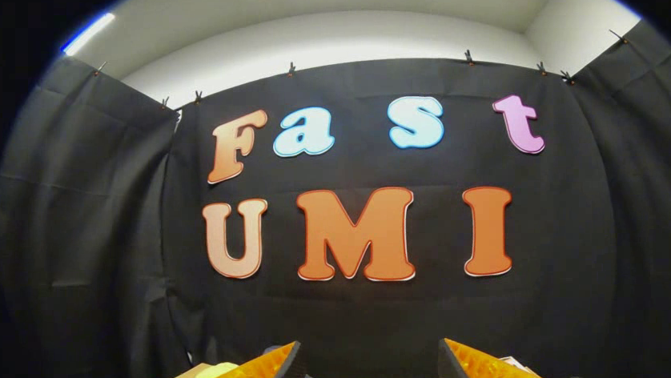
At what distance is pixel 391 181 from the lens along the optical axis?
32.00 inches

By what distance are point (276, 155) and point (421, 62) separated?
75.3 centimetres

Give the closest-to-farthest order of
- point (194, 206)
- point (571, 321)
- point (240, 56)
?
point (571, 321)
point (194, 206)
point (240, 56)

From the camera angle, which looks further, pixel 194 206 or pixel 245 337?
pixel 194 206

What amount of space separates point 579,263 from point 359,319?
2.618 ft

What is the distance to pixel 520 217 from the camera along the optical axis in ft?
2.245

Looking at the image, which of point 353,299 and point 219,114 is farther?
point 219,114

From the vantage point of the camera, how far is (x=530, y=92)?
2.769ft

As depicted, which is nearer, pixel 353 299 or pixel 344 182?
pixel 353 299

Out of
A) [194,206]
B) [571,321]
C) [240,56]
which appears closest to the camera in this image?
[571,321]

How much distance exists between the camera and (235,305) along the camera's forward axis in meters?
0.834

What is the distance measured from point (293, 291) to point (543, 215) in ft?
2.888

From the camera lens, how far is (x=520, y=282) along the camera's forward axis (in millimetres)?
614

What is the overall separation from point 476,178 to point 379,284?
493 millimetres

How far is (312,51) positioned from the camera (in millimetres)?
1225

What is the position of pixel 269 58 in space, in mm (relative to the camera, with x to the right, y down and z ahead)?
(-391, -866, 1289)

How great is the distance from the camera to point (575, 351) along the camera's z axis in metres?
0.449

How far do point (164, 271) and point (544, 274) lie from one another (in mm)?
1479

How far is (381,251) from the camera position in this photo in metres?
0.743

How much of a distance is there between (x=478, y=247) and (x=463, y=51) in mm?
1103

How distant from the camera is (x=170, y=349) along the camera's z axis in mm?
766

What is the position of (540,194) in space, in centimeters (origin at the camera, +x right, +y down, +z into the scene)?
(67.7, -1.7, 69.3)

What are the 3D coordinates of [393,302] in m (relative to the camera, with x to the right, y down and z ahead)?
(0.166, 0.376, 0.685)
